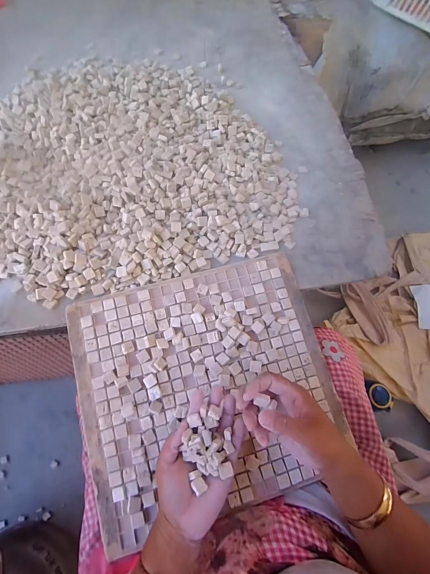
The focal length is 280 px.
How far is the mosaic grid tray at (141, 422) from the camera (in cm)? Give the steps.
Endpoints: (85, 442), (323, 354)
Physical size ≈ 36.1 cm
Apparent size = √((323 − 85)² + (442 − 354)²) = 254 px
Depth = focal length × physical size ÷ apparent size = 280 × 36.1 ÷ 254 = 39.8 cm
